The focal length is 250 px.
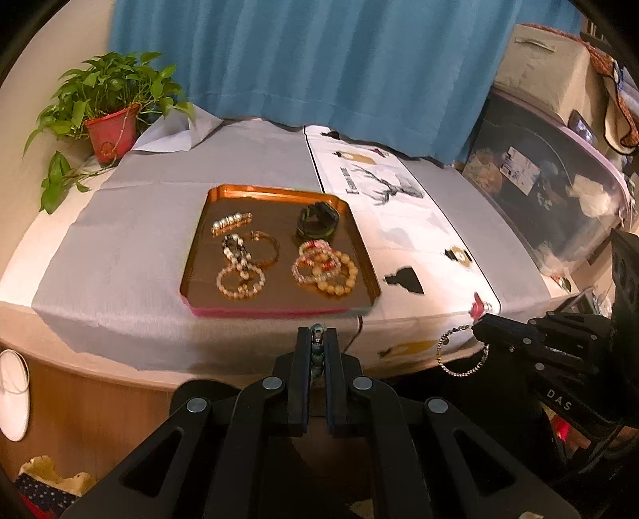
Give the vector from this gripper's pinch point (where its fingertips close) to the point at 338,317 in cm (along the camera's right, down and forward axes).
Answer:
(2.5, 2.1, 16.6)

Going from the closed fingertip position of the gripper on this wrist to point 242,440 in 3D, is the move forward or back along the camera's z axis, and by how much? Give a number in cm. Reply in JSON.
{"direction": "back", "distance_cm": 7.8}

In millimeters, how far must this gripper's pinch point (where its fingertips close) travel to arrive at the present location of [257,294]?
181

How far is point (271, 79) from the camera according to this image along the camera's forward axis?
0.58m

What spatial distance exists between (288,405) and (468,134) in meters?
1.01

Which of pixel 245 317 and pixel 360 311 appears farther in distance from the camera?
pixel 360 311

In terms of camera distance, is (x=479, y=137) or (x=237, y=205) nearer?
(x=237, y=205)

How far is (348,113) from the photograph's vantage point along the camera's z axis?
0.66 meters

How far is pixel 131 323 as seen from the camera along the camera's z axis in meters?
0.23

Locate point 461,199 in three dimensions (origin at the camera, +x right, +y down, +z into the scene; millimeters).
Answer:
(468, -235, 680)

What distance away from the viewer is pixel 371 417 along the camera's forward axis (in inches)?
2.55

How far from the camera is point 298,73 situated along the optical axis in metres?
0.54

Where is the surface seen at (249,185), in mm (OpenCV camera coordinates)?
(-125, -156, 416)

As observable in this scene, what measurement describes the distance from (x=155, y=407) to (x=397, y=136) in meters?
1.20

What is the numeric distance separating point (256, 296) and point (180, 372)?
212 mm

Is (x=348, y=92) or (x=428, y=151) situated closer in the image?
(x=348, y=92)

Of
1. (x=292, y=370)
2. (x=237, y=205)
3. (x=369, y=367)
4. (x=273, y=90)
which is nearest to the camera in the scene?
(x=292, y=370)

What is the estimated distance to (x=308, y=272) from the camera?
336mm

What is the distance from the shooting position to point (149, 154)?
47.3cm

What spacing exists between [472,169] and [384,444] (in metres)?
1.10

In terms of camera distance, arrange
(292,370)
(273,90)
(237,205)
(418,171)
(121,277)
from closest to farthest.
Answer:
(292,370)
(121,277)
(237,205)
(273,90)
(418,171)

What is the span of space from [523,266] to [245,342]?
72.1cm

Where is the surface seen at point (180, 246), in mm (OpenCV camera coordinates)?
(-198, -35, 314)

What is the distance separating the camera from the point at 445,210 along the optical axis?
1.901ft

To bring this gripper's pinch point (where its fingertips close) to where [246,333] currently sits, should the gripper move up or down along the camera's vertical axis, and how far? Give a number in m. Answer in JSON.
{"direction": "down", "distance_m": 0.037}

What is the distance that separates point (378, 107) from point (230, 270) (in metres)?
0.68

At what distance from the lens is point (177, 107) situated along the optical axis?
1.449 ft
